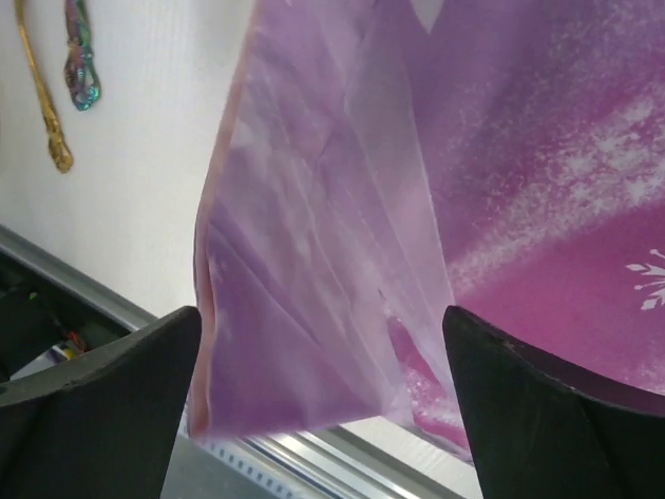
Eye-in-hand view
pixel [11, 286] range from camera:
39.4 centimeters.
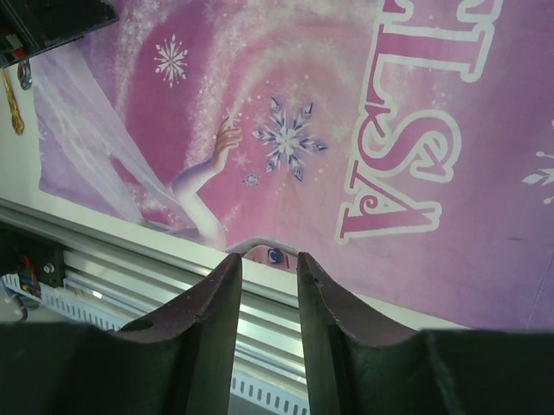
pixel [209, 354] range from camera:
7.5 centimeters.
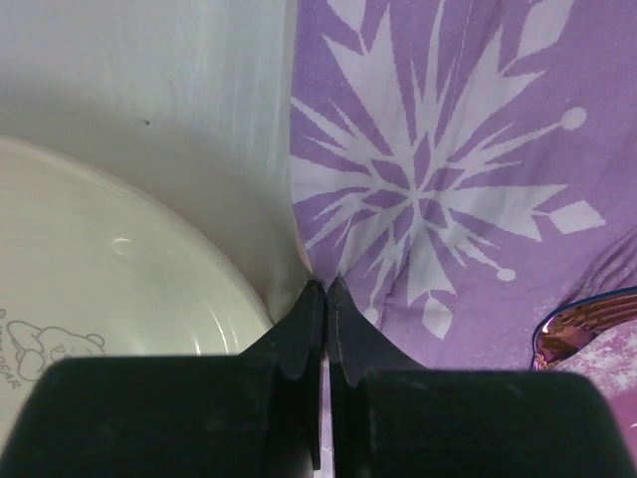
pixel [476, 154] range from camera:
12.1 centimeters.
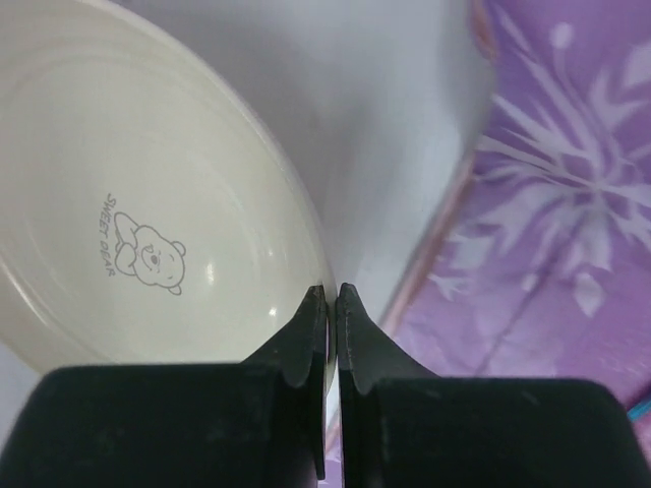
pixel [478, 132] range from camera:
14.8 centimeters.
